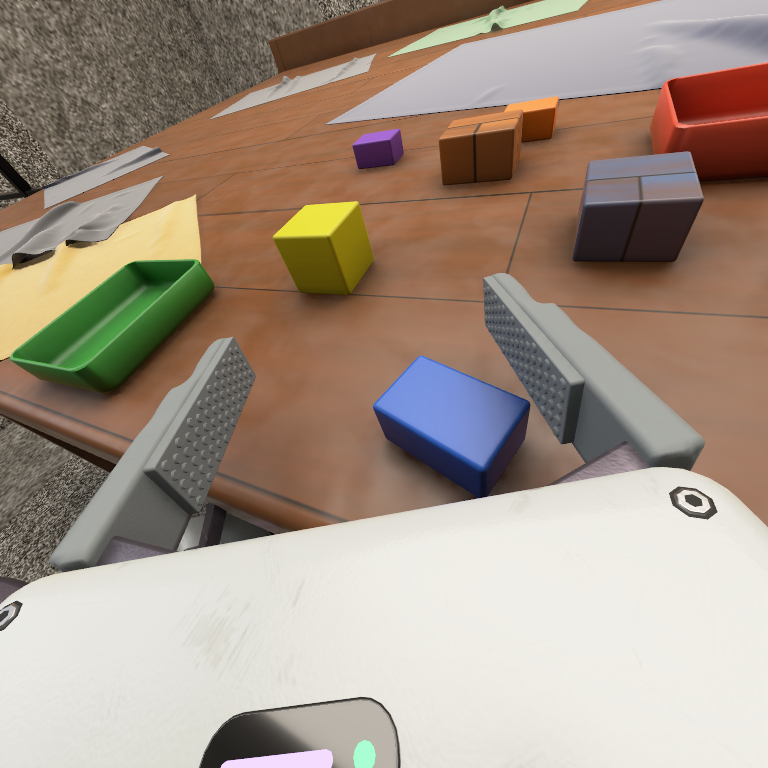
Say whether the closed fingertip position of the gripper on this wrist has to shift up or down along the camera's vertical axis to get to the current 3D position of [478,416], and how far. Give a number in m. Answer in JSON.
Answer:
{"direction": "down", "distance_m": 0.034}

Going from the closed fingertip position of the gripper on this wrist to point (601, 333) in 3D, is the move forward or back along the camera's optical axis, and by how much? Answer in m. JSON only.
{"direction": "forward", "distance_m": 0.018}

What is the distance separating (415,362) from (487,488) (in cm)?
5.7

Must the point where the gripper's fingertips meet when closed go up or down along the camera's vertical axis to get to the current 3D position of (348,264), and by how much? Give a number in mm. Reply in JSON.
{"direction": "up", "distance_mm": 57}

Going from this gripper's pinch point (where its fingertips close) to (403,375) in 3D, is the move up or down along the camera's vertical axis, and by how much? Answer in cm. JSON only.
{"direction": "down", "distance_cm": 1.9}

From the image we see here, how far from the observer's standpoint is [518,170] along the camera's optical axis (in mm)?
300

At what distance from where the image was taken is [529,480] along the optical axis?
0.126 m

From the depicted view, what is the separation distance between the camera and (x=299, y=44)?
4.633 ft

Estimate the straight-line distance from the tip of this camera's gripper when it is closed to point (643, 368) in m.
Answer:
0.123

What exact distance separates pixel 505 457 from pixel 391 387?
5.0cm

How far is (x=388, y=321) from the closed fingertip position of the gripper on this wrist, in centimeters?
6.4

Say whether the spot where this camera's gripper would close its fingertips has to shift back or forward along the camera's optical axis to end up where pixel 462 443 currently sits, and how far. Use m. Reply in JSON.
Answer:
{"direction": "back", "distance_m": 0.031}

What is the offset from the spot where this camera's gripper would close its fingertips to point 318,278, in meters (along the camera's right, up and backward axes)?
(-0.035, 0.049, -0.086)

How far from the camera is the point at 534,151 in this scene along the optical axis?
1.046ft

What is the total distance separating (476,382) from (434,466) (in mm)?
37

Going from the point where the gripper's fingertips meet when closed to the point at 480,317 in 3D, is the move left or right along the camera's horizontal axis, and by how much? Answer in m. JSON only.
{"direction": "right", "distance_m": 0.064}

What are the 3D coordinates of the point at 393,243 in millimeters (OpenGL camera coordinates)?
(8, 111, -267)

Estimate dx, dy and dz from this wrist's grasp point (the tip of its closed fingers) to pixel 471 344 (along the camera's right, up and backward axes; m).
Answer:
(0.056, -0.002, -0.033)

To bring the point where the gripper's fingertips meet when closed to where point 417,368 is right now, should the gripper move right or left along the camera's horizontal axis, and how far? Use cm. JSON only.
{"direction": "right", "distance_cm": 2.4}

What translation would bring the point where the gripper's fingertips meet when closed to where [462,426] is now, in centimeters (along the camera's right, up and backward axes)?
(3.7, -3.8, 2.7)
